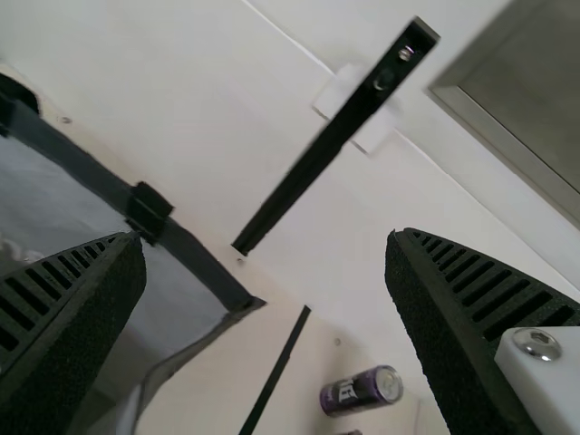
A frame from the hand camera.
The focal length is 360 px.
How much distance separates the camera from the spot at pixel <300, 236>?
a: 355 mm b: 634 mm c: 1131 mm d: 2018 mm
b
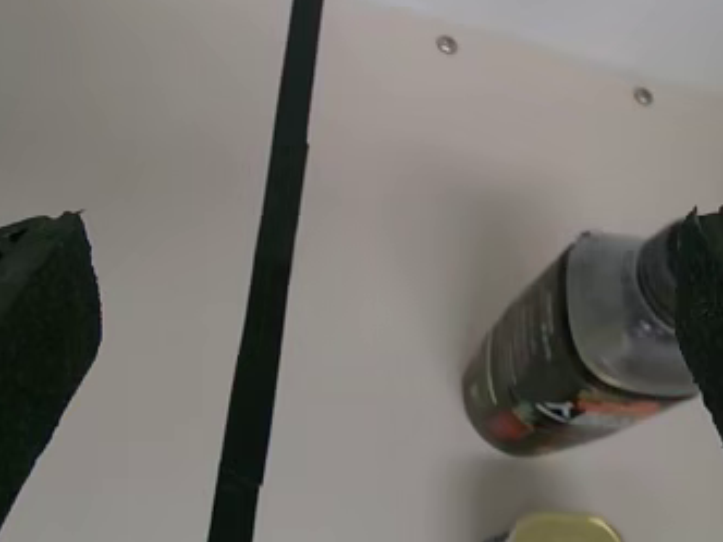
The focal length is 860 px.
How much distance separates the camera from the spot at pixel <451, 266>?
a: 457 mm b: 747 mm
a
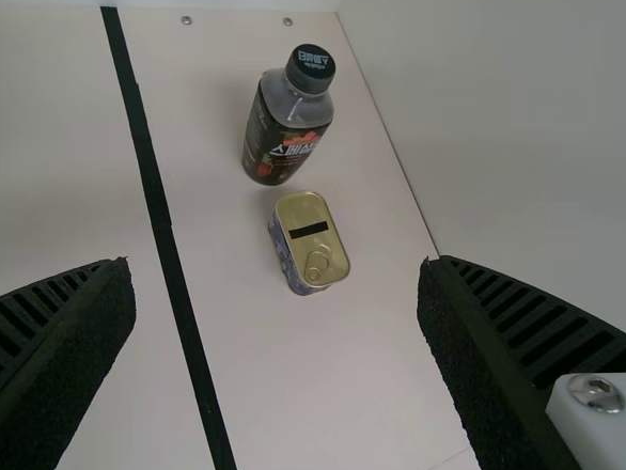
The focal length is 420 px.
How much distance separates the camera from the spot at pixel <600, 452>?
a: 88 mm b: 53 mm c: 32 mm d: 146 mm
b
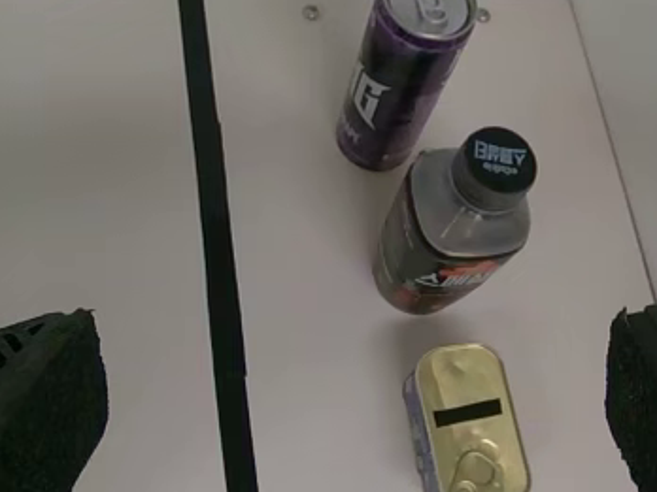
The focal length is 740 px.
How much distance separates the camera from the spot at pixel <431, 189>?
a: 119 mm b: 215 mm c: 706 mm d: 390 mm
d
